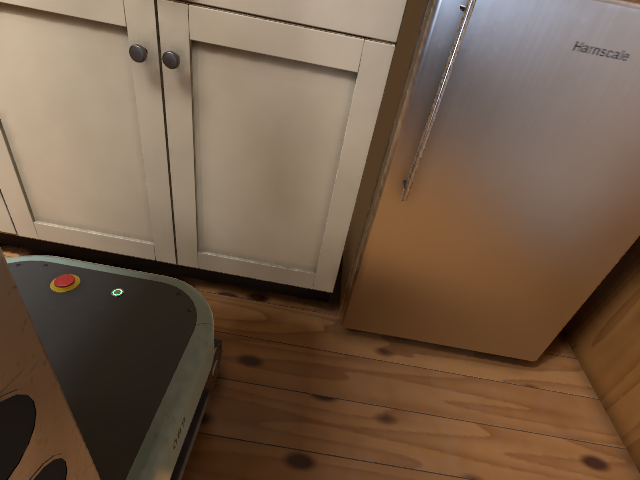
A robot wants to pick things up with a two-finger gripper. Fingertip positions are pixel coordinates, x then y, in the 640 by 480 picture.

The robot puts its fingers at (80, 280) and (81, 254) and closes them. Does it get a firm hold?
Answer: No

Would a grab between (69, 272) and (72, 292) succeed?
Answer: Yes

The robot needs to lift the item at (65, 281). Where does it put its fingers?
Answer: [[46, 288], [82, 278]]

